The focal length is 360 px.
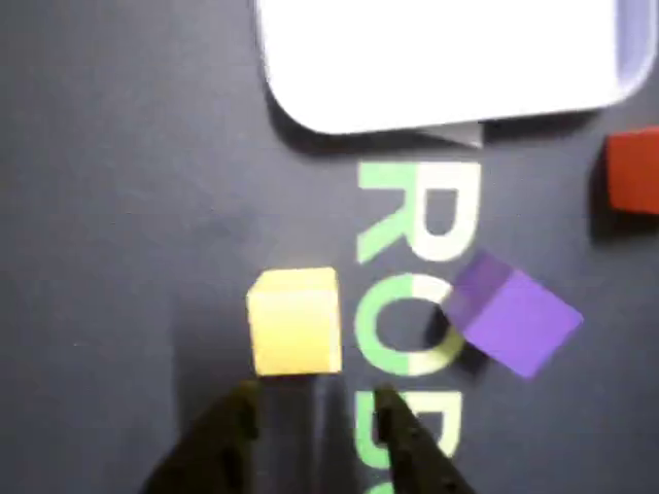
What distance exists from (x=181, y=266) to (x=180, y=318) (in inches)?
0.91

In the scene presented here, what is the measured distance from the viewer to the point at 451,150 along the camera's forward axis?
13.4 centimetres

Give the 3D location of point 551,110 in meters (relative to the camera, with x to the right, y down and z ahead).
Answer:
(0.072, -0.046, 0.115)

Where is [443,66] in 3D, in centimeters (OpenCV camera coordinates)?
(4.0, -6.5, 12.5)

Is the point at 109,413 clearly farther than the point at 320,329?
Yes

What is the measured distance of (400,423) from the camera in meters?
0.087

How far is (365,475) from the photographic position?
17.4cm

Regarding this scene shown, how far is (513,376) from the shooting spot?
160 millimetres

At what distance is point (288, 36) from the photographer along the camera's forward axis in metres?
0.121

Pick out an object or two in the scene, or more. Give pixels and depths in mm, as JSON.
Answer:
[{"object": "purple block", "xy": [514, 317], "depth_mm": 117}, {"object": "orange block", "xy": [630, 172], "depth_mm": 128}, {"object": "yellow block", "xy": [296, 321], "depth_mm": 115}, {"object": "green lettering", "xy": [417, 222], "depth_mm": 141}]

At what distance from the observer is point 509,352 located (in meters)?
0.120

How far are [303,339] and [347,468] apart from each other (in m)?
0.096

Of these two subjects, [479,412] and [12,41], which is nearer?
[12,41]

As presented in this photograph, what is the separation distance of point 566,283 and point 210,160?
151 millimetres

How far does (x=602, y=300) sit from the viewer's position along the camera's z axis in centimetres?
15.2

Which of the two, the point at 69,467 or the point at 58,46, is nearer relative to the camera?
the point at 58,46

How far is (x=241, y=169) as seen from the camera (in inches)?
5.27
